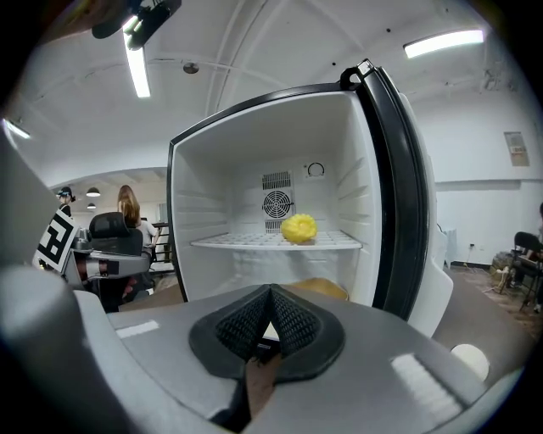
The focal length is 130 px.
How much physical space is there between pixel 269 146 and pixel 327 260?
355mm

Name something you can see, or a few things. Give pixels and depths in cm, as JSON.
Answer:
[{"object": "corn", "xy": [297, 228], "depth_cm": 19.9}]

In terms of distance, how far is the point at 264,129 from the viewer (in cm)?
23.0

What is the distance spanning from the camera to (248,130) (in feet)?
0.752

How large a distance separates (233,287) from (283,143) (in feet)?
1.484

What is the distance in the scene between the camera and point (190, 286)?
263 mm

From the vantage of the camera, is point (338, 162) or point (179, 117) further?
point (179, 117)

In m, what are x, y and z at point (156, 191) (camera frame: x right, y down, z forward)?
(-3.232, -0.723, 2.839)

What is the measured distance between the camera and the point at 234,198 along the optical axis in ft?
1.423

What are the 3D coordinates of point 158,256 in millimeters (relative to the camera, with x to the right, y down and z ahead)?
(-2375, 821, 2096)

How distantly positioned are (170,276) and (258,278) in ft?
8.253

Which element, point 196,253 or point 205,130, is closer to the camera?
point 205,130

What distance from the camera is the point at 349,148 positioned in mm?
193

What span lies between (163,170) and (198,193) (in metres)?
2.999

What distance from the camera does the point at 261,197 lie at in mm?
406

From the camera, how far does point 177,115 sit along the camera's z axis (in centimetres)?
199.0

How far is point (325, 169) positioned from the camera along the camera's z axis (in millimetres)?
343

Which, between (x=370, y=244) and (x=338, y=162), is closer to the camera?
(x=370, y=244)
